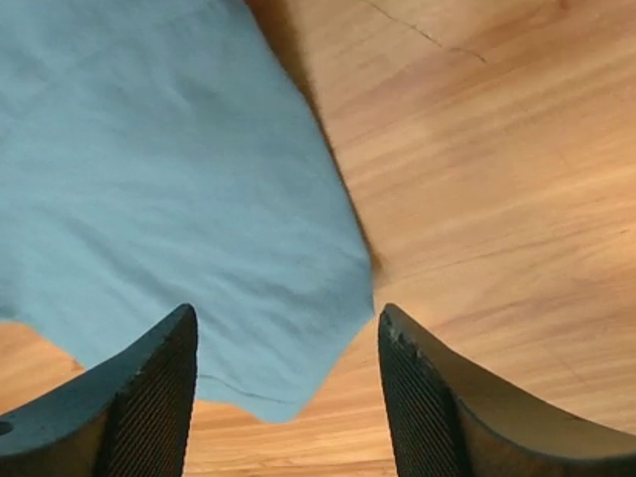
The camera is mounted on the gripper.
In three-dimensional space, how far apart are pixel column 175, row 119 and pixel column 182, row 255? Reply in plain English. Answer: Straight-line distance, pixel column 175, row 119 to pixel column 182, row 255: 69 mm.
In three-dimensional space, how far apart are pixel column 377, row 434 and pixel column 451, row 130? Reply in plain English. Answer: Straight-line distance, pixel column 377, row 434 to pixel column 451, row 130: 192 mm.
In three-dimensional space, how far apart are pixel column 445, row 294 and pixel column 224, row 229? Reply in plain English. Answer: Straight-line distance, pixel column 445, row 294 to pixel column 224, row 229: 78 mm.
Need to know how much deeper pixel column 377, row 434 is than pixel column 182, row 255. Reply in plain English. Answer: Seen from the camera, pixel column 377, row 434 lies further off than pixel column 182, row 255 by about 76 mm.
In terms of distance to the camera, which is greater: pixel column 175, row 119 or pixel column 224, row 229? Reply in plain English. Answer: Of pixel column 175, row 119 and pixel column 224, row 229, the more distant from the viewpoint is pixel column 224, row 229.
What's the distance to pixel column 445, row 294 from the camera position? Reply in plain English. Answer: From the viewpoint of this photo, pixel column 445, row 294 is 205 mm away.
